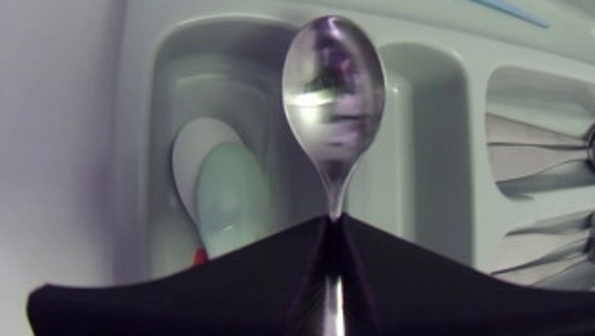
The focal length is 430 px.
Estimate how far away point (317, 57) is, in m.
0.113
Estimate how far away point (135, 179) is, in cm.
10.6
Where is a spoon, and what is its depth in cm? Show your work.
Pixel: (332, 78)
Endpoints: (287, 117), (381, 117)
Span in the image = 381 - 287 = 94 px
Actual span ~ 2.5 cm
Depth = focal length * actual span / span in the image = 430 * 2.5 / 94 = 11.4 cm
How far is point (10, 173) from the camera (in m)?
0.112
